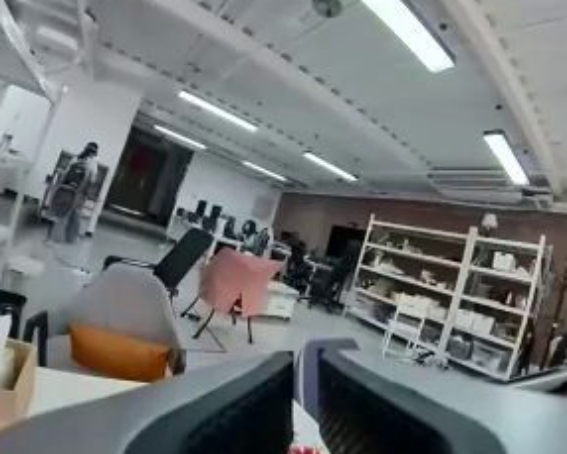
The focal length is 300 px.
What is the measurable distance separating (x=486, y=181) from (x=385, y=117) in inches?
71.07

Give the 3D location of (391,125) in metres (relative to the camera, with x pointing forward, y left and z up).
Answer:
(3.610, -1.405, 1.319)

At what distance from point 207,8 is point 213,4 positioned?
4.12 inches

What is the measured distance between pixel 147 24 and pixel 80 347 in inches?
138.17

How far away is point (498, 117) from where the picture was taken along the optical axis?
251.9 cm

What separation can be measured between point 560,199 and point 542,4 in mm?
3066

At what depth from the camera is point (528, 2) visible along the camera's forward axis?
1.226 meters

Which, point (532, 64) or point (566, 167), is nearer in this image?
point (532, 64)

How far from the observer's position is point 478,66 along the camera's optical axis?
6.522 feet

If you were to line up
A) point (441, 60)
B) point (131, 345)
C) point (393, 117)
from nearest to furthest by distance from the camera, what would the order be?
point (131, 345), point (441, 60), point (393, 117)

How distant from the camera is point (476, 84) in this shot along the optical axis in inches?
86.95

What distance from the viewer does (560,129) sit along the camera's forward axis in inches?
86.48

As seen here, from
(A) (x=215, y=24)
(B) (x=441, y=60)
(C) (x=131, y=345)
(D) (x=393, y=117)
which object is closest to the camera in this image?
(C) (x=131, y=345)

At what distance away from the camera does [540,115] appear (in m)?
2.160

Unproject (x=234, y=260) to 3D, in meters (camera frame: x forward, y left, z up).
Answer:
(2.600, 0.424, -0.296)

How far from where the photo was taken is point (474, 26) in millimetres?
1428

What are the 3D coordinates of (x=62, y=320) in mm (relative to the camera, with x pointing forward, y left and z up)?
(895, 757, -326)

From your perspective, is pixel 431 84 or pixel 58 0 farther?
pixel 431 84

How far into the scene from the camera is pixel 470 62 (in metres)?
1.988

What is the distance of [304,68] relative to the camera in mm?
2989

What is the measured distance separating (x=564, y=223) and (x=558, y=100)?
2188mm

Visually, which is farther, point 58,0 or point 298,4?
point 298,4

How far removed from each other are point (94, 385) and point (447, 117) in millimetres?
3621
